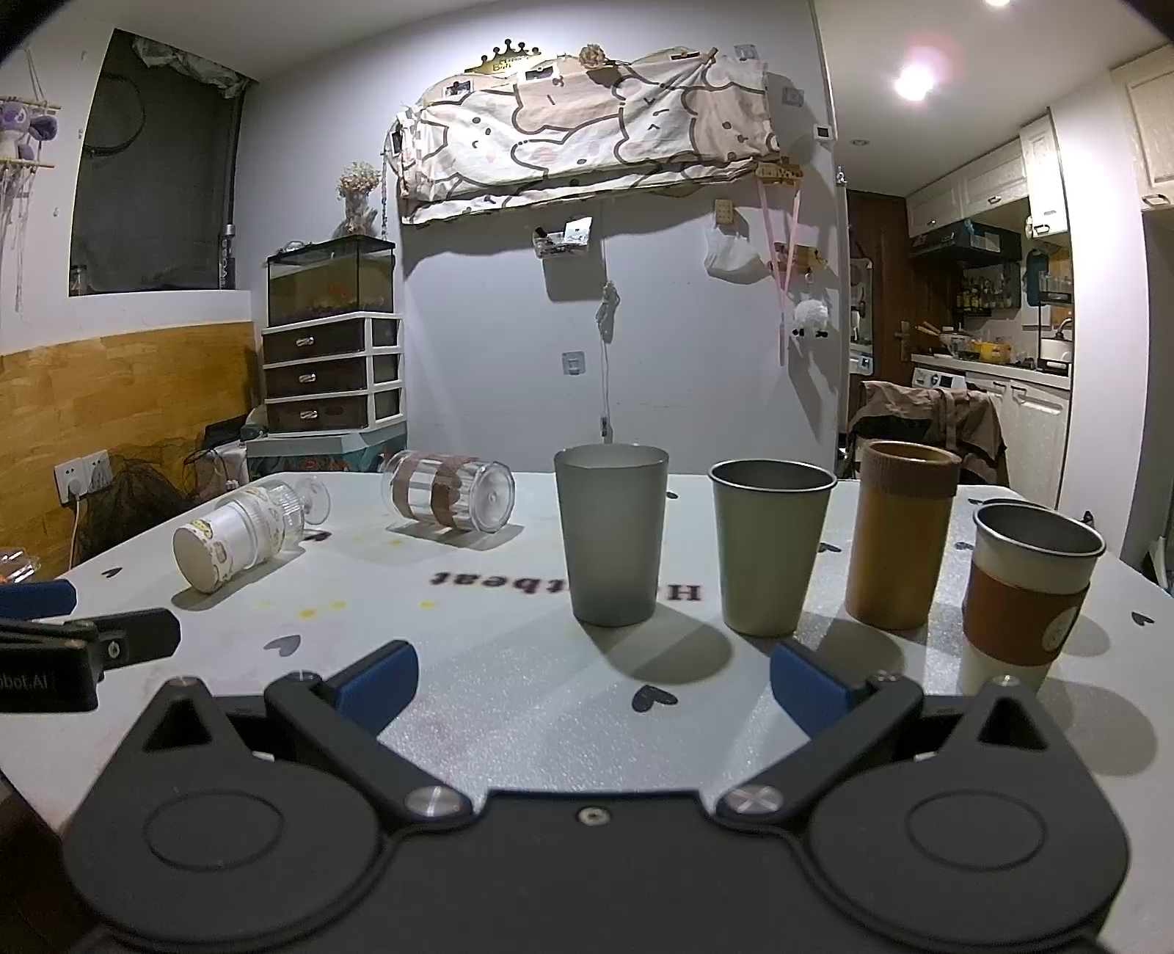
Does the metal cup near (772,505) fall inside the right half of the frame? yes
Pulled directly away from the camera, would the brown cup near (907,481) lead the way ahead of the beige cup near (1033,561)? yes
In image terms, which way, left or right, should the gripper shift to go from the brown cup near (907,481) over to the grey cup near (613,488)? left
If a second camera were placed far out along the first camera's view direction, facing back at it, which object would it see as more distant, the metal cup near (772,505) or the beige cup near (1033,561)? the beige cup
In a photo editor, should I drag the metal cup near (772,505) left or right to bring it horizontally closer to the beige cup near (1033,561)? right
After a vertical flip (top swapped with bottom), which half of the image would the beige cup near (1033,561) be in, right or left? right
